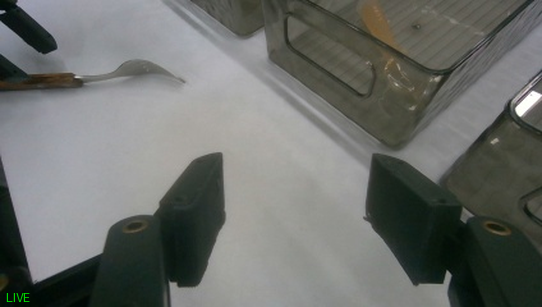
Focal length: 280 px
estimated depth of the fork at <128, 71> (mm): 268
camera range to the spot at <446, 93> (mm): 173
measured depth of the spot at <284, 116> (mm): 229
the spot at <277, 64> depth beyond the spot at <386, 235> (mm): 172
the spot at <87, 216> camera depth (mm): 198
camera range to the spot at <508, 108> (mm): 124
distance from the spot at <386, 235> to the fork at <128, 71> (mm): 272
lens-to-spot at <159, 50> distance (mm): 288
